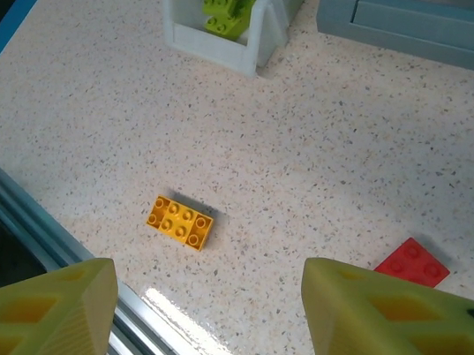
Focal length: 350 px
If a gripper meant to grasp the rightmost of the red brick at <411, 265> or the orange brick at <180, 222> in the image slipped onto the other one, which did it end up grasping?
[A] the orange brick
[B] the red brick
A
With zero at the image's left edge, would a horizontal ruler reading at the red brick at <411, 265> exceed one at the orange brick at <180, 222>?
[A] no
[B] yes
B
